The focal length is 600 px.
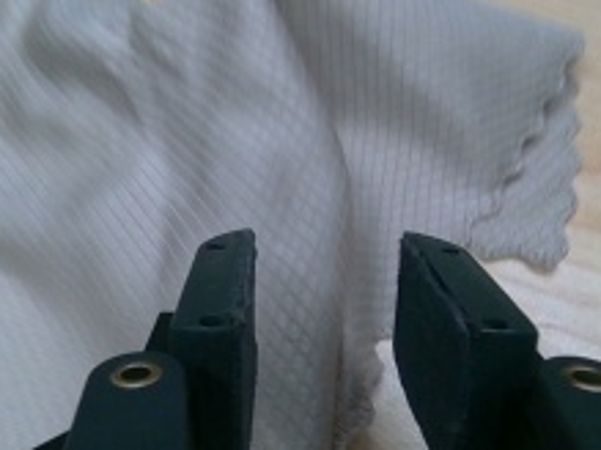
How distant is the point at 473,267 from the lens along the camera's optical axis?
87 millimetres

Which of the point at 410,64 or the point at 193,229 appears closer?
the point at 193,229

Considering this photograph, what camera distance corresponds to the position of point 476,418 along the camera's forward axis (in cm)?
7.2

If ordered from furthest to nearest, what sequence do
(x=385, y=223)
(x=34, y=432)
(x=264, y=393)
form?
(x=385, y=223) > (x=34, y=432) > (x=264, y=393)

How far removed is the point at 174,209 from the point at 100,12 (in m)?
0.071

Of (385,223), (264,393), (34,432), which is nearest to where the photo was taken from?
(264,393)

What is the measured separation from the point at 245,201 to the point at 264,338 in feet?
0.104

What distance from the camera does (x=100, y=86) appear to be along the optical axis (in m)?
0.161

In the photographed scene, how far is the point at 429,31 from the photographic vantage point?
16.1 centimetres

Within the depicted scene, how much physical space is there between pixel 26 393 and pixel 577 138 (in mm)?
154

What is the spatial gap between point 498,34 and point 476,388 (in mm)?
125

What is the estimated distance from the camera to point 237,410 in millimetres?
72

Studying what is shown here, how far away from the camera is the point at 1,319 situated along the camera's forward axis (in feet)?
0.471

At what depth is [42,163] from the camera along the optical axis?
0.158 metres

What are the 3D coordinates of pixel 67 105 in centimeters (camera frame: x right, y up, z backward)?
(-6.4, 3.3, -16.3)

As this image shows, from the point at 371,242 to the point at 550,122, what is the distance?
6.5 cm

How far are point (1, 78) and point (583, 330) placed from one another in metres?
0.165

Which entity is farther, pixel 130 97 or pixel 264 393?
pixel 130 97

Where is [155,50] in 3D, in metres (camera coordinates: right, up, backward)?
(-0.037, 0.045, -0.155)

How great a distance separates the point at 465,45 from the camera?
0.163m

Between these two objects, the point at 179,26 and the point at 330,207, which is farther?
the point at 179,26

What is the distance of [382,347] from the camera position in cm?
13.5

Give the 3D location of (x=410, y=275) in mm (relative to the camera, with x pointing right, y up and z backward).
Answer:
(17, -8, -92)
